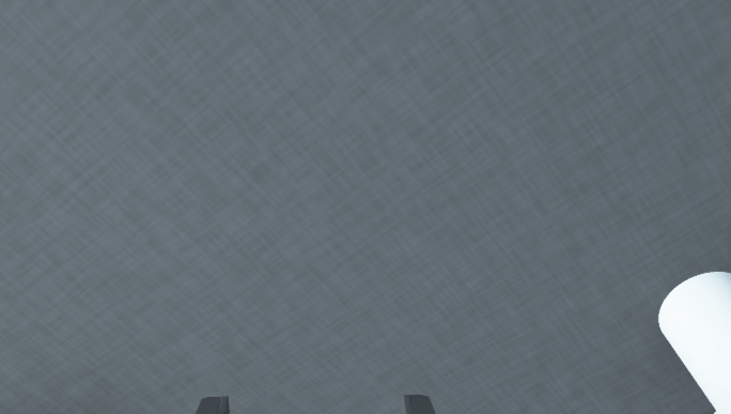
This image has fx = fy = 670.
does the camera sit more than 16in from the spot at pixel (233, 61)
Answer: no
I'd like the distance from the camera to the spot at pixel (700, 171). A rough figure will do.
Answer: 8in
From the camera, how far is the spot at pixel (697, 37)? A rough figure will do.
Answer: 7in
